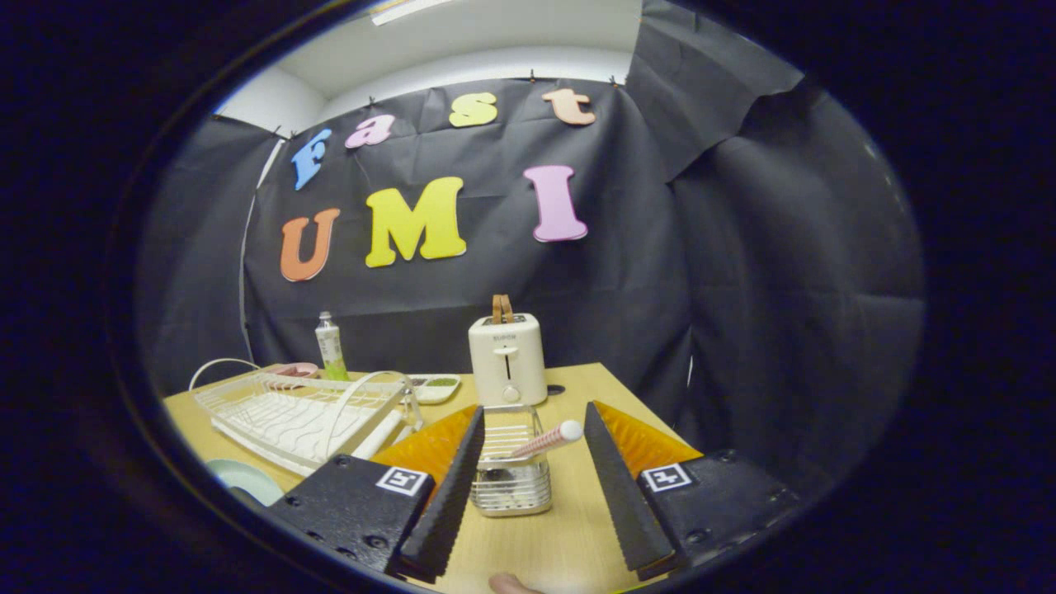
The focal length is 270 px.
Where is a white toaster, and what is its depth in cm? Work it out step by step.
Pixel: (504, 343)
Endpoints: (472, 365), (542, 357)
Apparent size = sqrt((542 - 472)^2 + (365 - 357)^2) = 70 px
True size ≈ 11.1 cm
Distance from the camera = focal length * true size / apparent size = 270 * 11.1 / 70 = 42.8 cm
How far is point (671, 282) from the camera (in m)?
0.769
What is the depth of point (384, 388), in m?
0.328
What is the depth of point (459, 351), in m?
0.737
